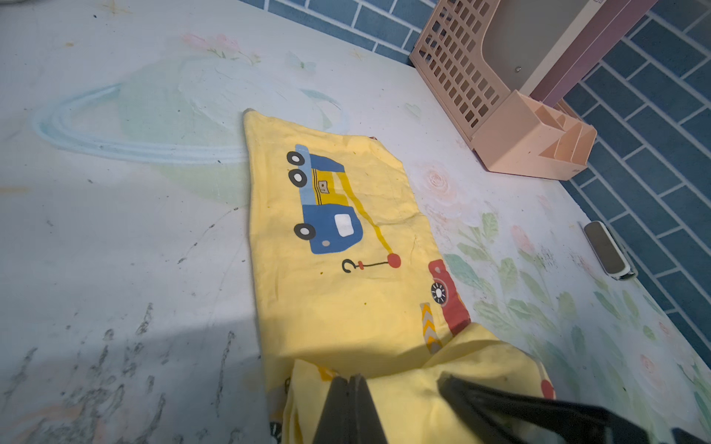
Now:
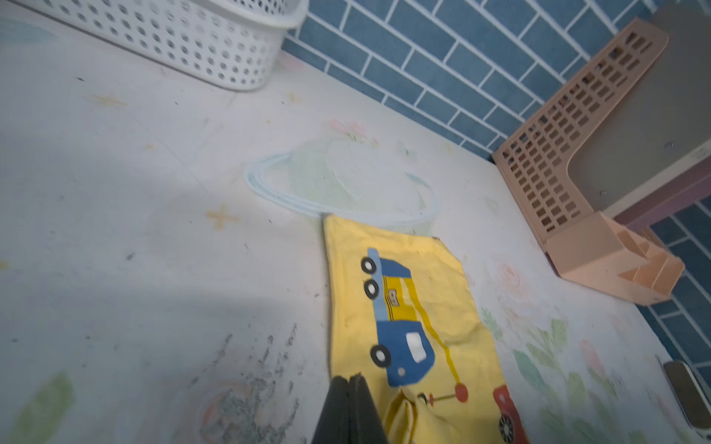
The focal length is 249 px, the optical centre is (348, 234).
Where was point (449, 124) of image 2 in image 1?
[353, 26]
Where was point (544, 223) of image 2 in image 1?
[468, 118]
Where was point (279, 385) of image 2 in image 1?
[131, 383]
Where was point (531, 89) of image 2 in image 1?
out of view
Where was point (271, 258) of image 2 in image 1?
[98, 229]
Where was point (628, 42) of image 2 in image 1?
out of view
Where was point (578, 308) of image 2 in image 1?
[507, 196]
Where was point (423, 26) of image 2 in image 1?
out of view
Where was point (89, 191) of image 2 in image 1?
out of view
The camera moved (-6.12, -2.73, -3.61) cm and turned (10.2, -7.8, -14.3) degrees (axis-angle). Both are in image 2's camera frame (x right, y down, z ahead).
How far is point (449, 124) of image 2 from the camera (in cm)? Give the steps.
Match in image 1: (353, 26)
Lens distortion: small, but non-square pixels can throw off triangulation
Depth by eye ≈ 54.9 cm
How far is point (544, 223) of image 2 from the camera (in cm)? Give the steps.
Match in image 1: (468, 118)
Lens distortion: small, but non-square pixels can throw off triangulation
Depth by eye ≈ 44.9 cm
